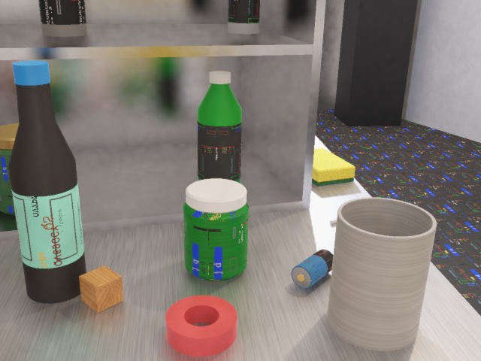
### Find the distance between the bottle at pixel column 45, row 192 and the camera. (Unit: inches) A rough figure will do. Number only.
19

### Need depth of the jar at pixel column 216, row 229 from the camera. (Unit: inches) A rough figure will do. Number only.
21

### For this image, determine the depth of the mug at pixel column 379, row 271. (Unit: inches) A rough figure will do. Number only.
17

### I want to know how far point column 415, row 198 is from the camera. (Unit: inches) A rough figure will do. Number only.
100

### For this image, is point column 58, row 117 less than 70in away from the camera? Answer yes or no.
yes

